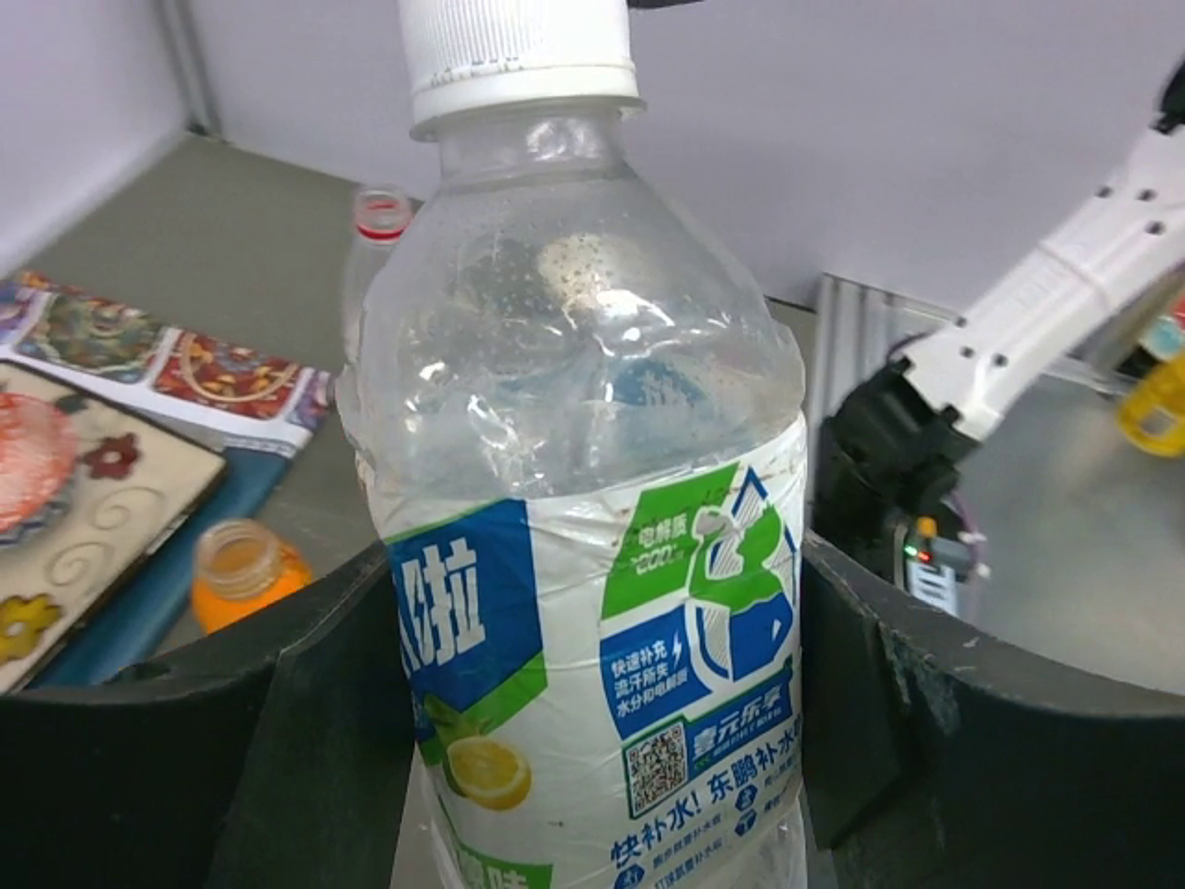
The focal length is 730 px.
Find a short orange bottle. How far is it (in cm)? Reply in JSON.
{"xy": [245, 569], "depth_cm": 37.2}
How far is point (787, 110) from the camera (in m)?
0.66
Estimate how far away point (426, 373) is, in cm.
8.6
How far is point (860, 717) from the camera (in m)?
0.10
